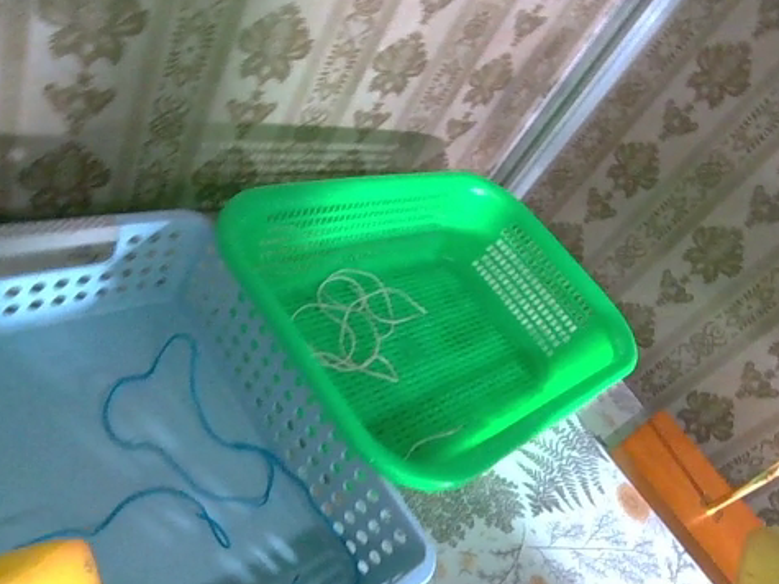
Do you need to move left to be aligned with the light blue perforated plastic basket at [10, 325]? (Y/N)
Y
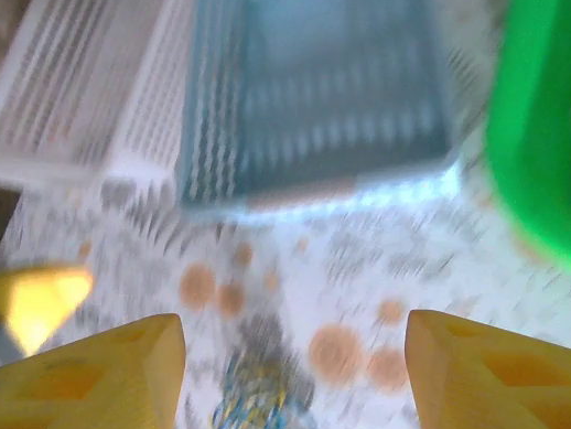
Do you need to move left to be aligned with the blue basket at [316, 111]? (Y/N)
N
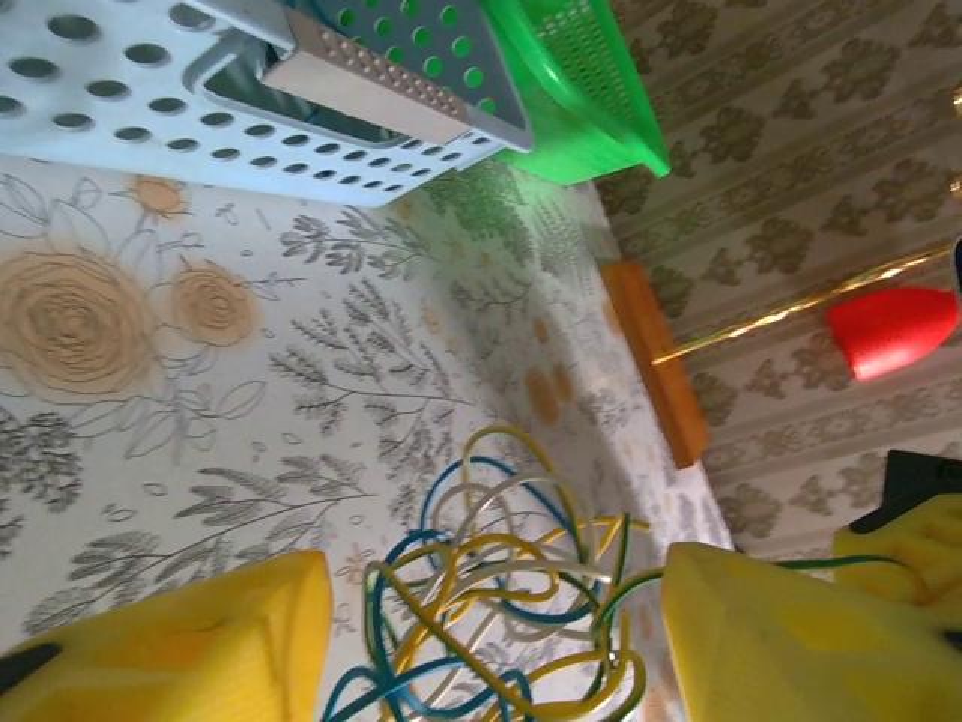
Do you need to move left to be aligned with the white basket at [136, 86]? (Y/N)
Y
